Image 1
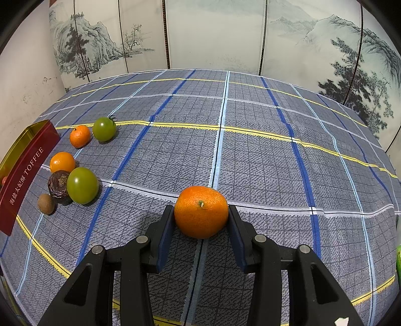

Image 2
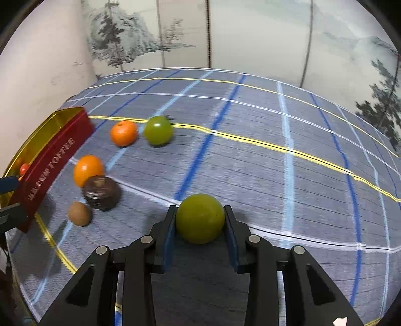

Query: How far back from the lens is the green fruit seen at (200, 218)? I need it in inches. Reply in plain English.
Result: Along the camera's viewing axis, the green fruit seen at (200, 218) is 3.6in out.
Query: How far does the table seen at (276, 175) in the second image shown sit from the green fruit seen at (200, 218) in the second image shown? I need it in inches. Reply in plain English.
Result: The direct distance between the green fruit seen at (200, 218) in the second image shown and the table seen at (276, 175) in the second image shown works out to 4.1in.
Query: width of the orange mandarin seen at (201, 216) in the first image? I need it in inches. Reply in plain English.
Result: The span of the orange mandarin seen at (201, 216) in the first image from edge to edge is 1.5in.
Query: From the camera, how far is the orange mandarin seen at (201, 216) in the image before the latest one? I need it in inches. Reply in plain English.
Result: The orange mandarin seen at (201, 216) in the image before the latest one has a depth from the camera of 3.8in.
